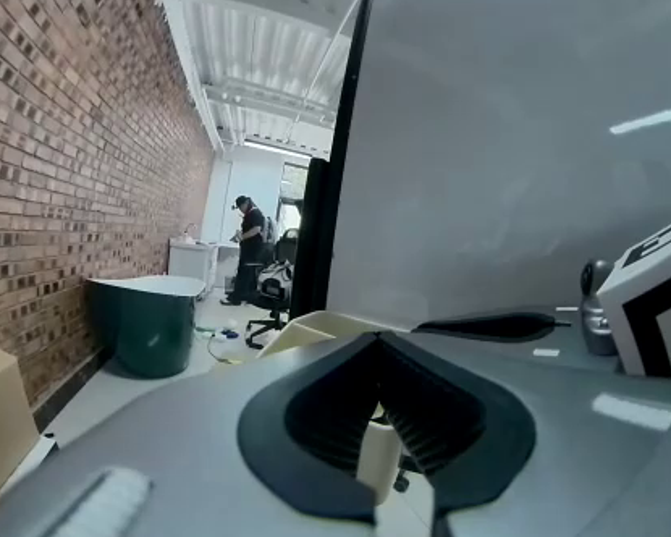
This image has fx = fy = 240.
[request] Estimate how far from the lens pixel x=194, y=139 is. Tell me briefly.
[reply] Maybe 9.4 feet.
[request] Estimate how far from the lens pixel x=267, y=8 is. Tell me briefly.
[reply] Maybe 4.2 feet.
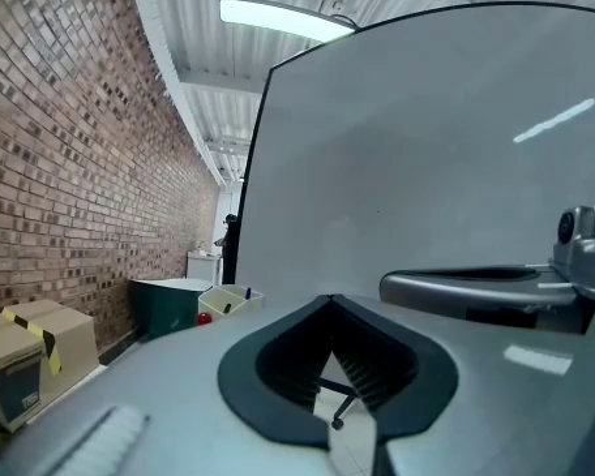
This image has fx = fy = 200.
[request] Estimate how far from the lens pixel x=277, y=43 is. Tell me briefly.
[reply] Maybe 4.7 feet.
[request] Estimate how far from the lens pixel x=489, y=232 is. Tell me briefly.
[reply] Maybe 0.7 feet.
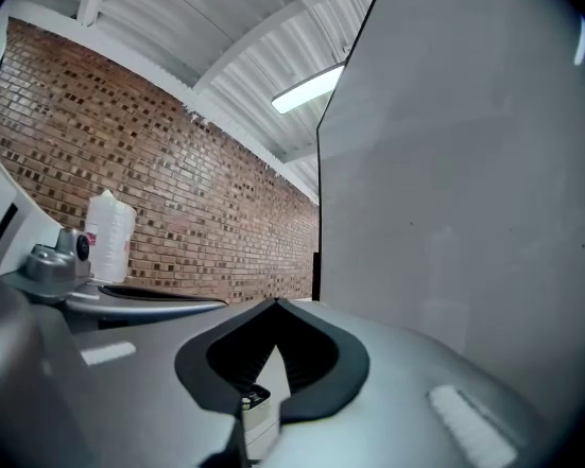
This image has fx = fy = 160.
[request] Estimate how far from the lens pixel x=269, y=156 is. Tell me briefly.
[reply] Maybe 7.4 feet.
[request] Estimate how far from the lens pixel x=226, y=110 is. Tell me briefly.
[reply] Maybe 5.6 feet.
